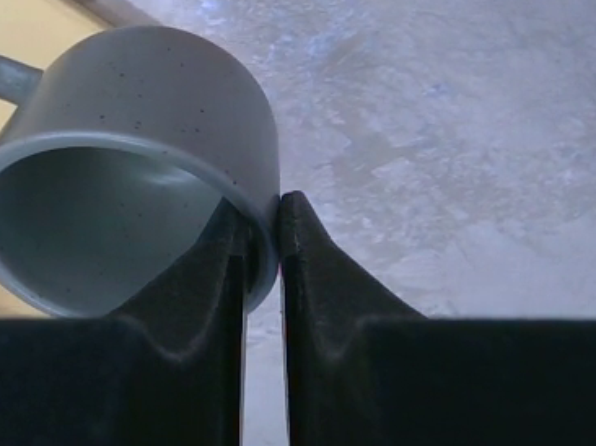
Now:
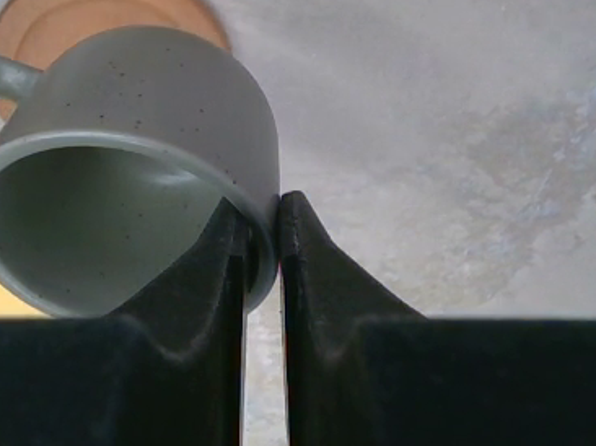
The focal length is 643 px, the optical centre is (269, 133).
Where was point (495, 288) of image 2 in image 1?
[586, 207]
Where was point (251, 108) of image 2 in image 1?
moved
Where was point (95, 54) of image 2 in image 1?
moved
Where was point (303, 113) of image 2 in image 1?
out of view
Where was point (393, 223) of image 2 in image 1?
[514, 102]
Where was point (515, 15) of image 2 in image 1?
out of view
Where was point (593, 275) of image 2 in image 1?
out of view
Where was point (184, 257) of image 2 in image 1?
on the gripper
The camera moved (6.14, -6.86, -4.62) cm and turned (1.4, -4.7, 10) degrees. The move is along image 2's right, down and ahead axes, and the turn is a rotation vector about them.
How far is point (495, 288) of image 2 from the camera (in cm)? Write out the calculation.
In image 1: (586, 207)
Lens distortion: small
Corrected for the turn = (586, 207) rotated by (-1.4, 4.7, -10) degrees = (665, 163)
Shift in x = 665 - 495 = 170 px
Pixels from centre = 665 - 269 = 396 px
Depth = (focal length * move right - pixels from centre * move ahead) / shift = (643 * 6.14 - 396 * (-4.62)) / 170 = (3948.02 - (-1829.52)) / 170 = 5777.54 / 170 = 34.0 cm
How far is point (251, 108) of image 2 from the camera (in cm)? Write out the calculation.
In image 1: it moved, so can't triangulate
Depth by eye ≈ 14.4 cm
